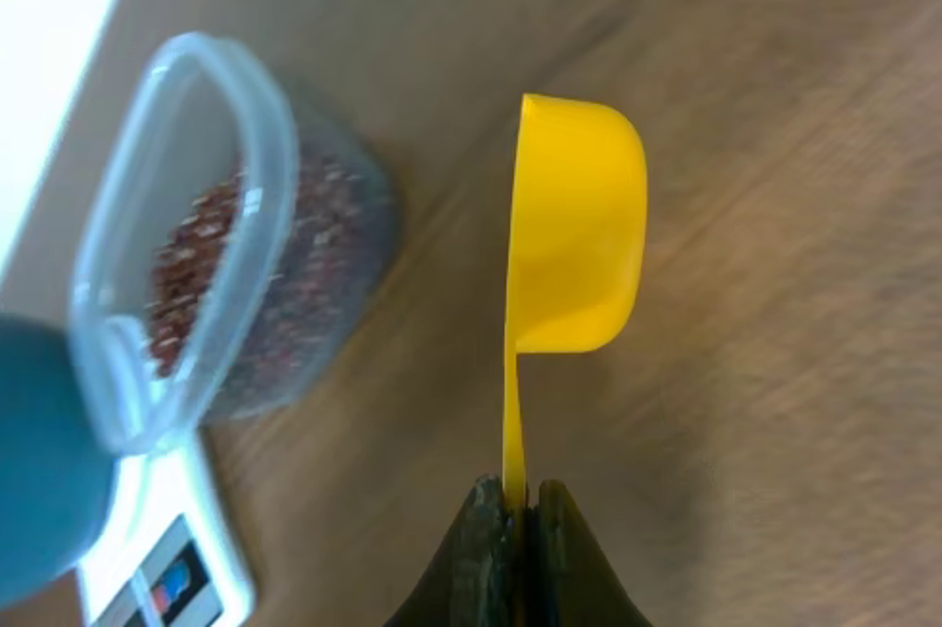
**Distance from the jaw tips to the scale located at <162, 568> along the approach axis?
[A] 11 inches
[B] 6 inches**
[B]

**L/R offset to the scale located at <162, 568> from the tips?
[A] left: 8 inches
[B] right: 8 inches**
[A]

